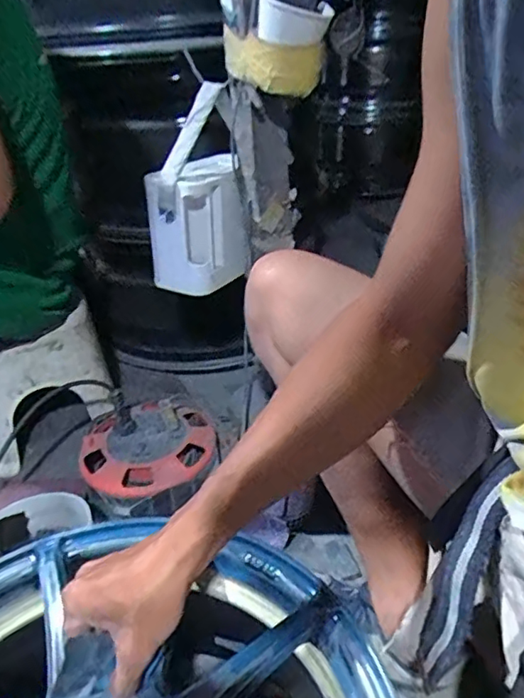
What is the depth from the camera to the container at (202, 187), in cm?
76.7
